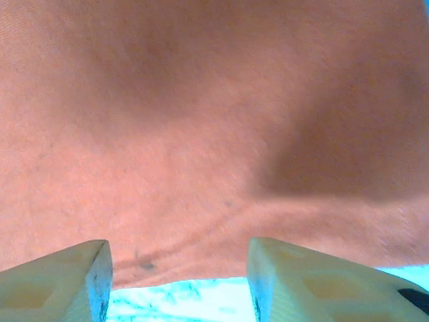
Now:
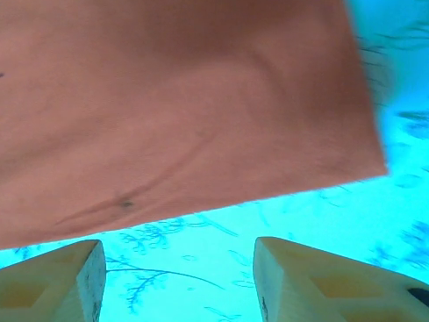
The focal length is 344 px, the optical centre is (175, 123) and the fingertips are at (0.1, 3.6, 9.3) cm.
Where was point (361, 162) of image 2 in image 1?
out of view
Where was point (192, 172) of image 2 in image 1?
[223, 238]
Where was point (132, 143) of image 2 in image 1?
[149, 208]
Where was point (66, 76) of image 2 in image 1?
[57, 135]
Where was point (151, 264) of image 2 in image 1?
[183, 312]
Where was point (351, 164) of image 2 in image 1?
[422, 246]
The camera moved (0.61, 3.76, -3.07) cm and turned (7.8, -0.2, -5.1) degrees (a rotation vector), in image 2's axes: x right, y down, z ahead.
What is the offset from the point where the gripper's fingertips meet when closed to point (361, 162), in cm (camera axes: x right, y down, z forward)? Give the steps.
In image 1: out of view, so can't triangulate
Depth by eye ≈ 11.9 cm
Right of the camera = (x − centre x) × depth ÷ focal length = (361 − 175) × 11.9 ÷ 344 = 6.4 cm
Down from the camera = (y − centre y) × depth ÷ focal length = (162 − 123) × 11.9 ÷ 344 = 1.3 cm
Offset = (right, down, depth) − fingertips = (6.4, 1.3, 11.9) − (0.1, 3.6, 9.3) = (6.3, -2.3, 2.6) cm
Would the fingertips close on that exact spot? no
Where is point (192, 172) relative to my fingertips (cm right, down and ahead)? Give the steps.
In image 1: (223, 238)
Lens distortion: small
Without the rotation = (223, 238) rotated by (-7.8, 0.2, 5.1) degrees = (214, 297)
Disparity in y = 297 − 172 = 125 px
Pixels from centre = 297 − 123 = 174 px
Depth = (focal length × move down − pixels from centre × move ahead) ÷ disparity = (344 × 3.76 − 174 × (-3.07)) ÷ 125 = (1293.44 − (-534.18)) ÷ 125 = 1827.62 ÷ 125 = 14.6 cm
Right of the camera = (x − centre x) × depth ÷ focal length = (192 − 175) × 14.6 ÷ 344 = 0.7 cm
Down from the camera = (y − centre y) × depth ÷ focal length = (172 − 123) × 14.6 ÷ 344 = 2.1 cm
Offset = (right, down, depth) − fingertips = (0.7, 2.1, 14.6) − (0.1, 3.6, 9.3) = (0.6, -1.5, 5.3) cm
Would the fingertips close on that exact spot? no
